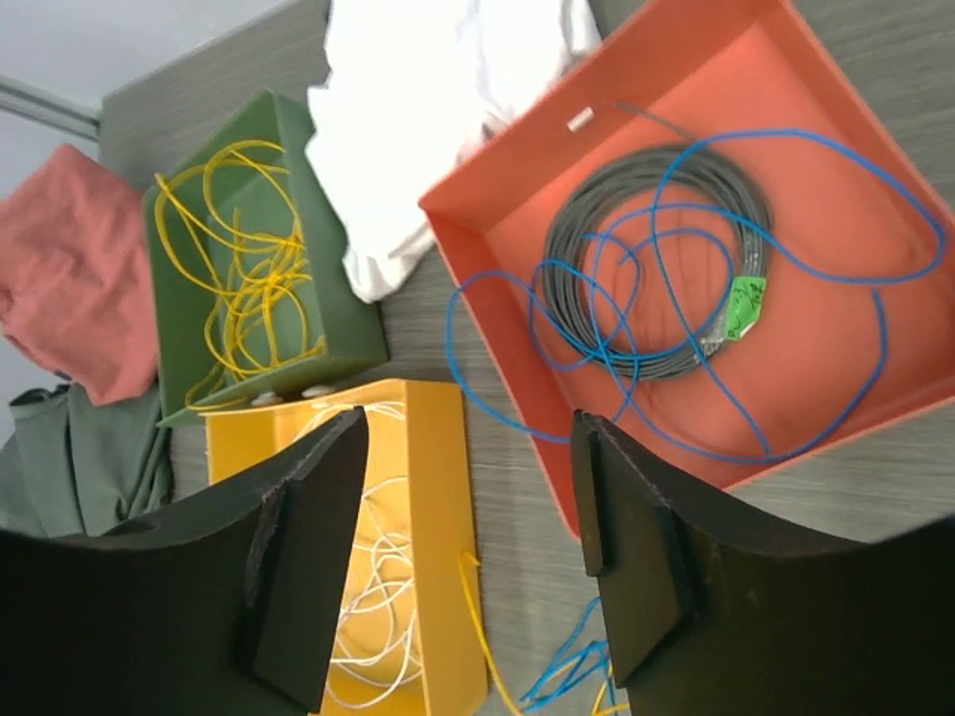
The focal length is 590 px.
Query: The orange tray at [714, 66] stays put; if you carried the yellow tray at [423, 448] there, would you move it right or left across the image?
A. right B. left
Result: A.
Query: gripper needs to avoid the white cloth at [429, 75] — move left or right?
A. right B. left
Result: A.
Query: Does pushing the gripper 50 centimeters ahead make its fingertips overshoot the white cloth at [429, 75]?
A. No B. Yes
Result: B.
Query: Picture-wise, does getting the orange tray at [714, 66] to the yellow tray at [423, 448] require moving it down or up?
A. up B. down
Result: B.
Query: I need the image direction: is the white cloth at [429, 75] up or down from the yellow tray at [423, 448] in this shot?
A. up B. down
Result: A.
